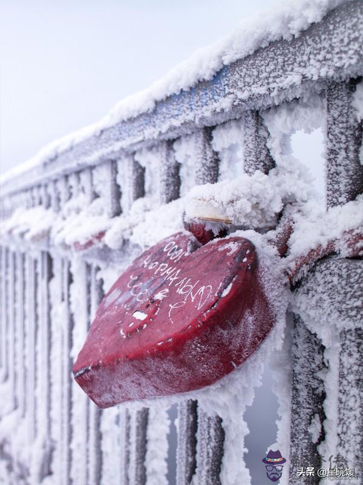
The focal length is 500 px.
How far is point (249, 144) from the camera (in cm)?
63.6
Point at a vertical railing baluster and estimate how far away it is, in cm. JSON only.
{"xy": [45, 356], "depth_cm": 122.7}
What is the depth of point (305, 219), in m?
0.599
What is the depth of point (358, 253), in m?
0.542
